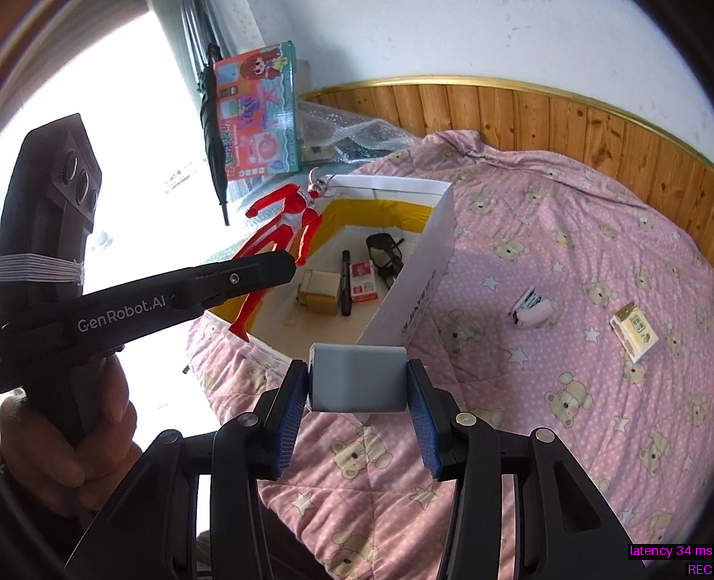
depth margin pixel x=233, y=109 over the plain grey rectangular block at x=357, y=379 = 0.596 metres
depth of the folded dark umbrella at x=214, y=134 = 0.670 metres
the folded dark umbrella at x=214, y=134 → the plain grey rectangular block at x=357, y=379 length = 0.888 metres
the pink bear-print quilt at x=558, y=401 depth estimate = 0.227 metres
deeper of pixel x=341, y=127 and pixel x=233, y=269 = Pixel x=341, y=127
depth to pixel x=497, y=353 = 0.290 metres
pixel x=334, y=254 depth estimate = 0.477 metres
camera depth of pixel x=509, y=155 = 0.527 metres
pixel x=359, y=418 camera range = 0.278 metres
